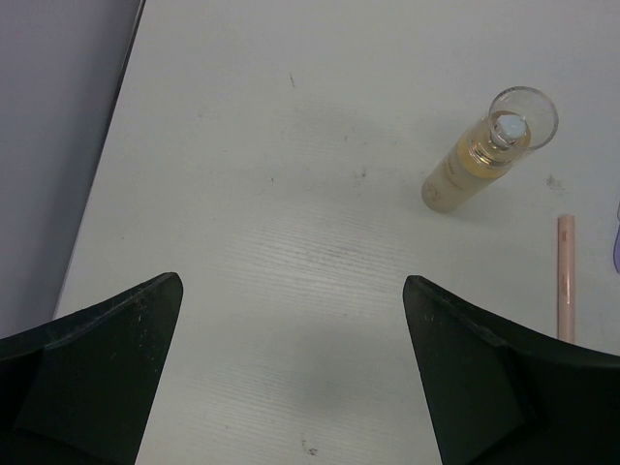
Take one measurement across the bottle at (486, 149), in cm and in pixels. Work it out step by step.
Real span ≈ 4.1 cm
Opposite edges: (470, 127), (504, 174)
Span in pixels = √((504 − 470)² + (174 − 127)²) = 58 px
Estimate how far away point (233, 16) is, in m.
0.435
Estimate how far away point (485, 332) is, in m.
0.087
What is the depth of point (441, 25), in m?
0.416
